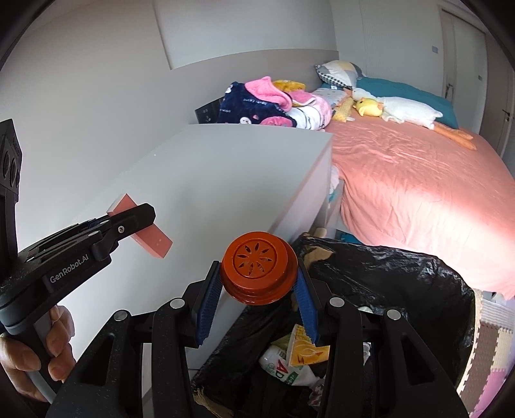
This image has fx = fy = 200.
<question>Using the orange round cap at (259, 273) as the baseline, is the black trash bag at (386, 277) closer to the camera or farther from it?</question>
<answer>farther</answer>
<question>Find the plush duck in the image. Is the orange round cap at (259, 273) to the right or left of it?</question>
<answer>left</answer>
<question>Toward the black trash bag at (386, 277): must the orange round cap at (259, 273) shift left or right in the frame?</question>
<answer>right</answer>
<question>The orange round cap at (259, 273) doesn't move, so does the plush duck have to travel farther from the camera or closer to the camera to get to it?</question>
<answer>closer</answer>
<question>if the fingers only open to 2 cm, is the orange round cap at (259, 273) too wide for them? (Y/N)</question>
<answer>Y.</answer>
<question>Looking from the plush duck in the image, is the orange round cap at (259, 273) up or down?</question>
<answer>down</answer>
